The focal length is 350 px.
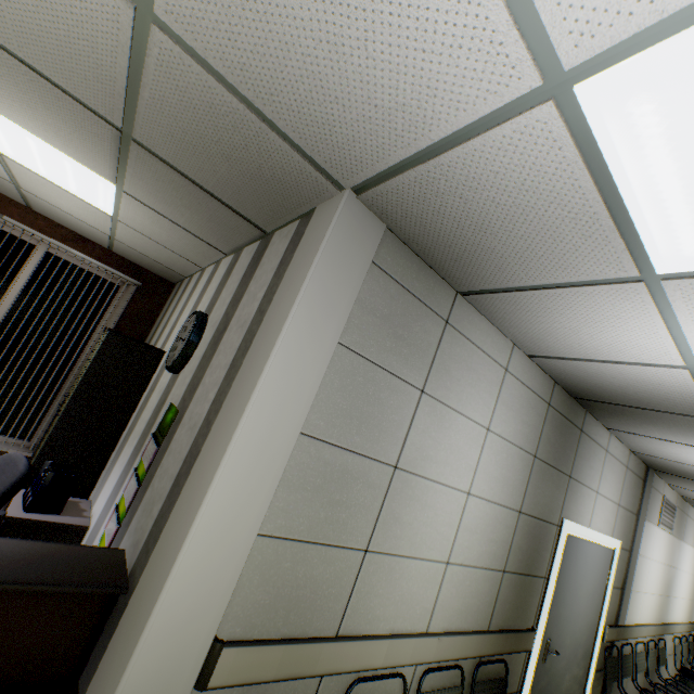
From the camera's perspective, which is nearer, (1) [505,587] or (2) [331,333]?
(2) [331,333]

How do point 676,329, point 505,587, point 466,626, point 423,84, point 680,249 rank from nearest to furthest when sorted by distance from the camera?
point 423,84 → point 680,249 → point 676,329 → point 466,626 → point 505,587

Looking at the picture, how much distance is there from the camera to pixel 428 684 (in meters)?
2.37

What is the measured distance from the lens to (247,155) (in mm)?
1785

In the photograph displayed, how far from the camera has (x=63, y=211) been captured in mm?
4238

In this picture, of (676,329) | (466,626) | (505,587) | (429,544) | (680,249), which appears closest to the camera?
(680,249)

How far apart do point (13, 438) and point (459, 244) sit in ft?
20.9

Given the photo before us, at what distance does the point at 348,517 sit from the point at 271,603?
0.53 m

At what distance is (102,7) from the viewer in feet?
4.22

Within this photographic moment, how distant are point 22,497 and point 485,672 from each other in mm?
4014

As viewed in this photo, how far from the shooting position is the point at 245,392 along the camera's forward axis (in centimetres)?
158

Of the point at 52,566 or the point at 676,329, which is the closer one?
the point at 52,566

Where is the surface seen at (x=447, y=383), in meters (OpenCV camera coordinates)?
(0.67, 0.24, 2.31)

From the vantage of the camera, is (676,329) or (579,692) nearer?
(676,329)

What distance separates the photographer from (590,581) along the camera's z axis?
3.93 meters

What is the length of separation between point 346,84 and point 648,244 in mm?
1281

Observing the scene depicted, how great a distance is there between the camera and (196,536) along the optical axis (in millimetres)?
1405

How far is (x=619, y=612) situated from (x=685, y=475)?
6.53ft

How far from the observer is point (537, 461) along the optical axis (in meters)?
3.09

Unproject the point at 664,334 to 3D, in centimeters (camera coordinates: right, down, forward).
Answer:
(168, -7, 184)

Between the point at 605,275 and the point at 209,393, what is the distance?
2.14 meters

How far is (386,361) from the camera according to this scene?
1.99 metres

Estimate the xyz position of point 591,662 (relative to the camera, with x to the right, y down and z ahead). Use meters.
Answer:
(2.86, 3.69, 4.06)
